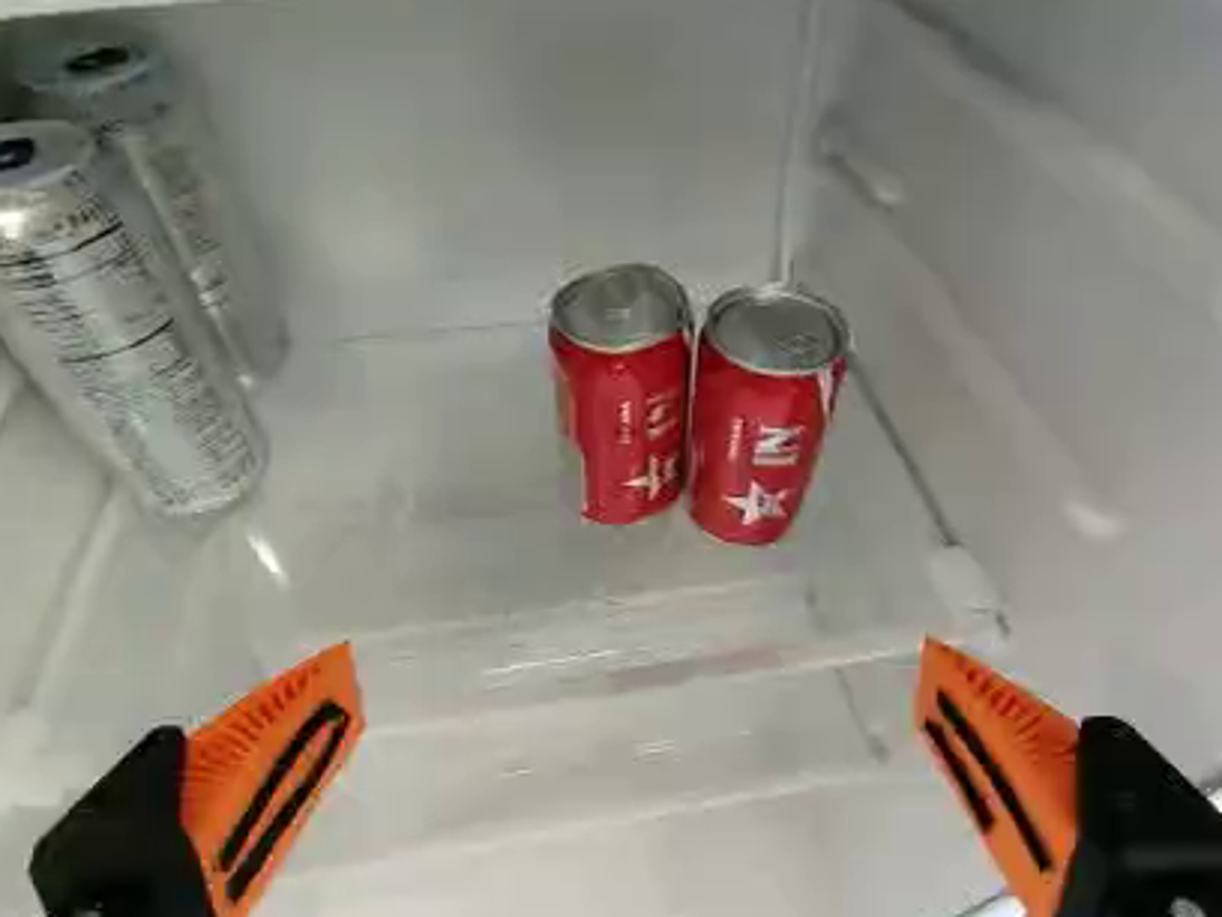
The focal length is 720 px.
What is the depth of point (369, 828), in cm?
37.8
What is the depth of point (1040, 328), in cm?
25.4
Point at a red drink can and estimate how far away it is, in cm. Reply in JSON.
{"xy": [771, 358], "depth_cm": 26.1}
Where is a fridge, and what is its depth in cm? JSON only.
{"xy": [1130, 85], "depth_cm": 20.3}
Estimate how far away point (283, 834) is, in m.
0.146
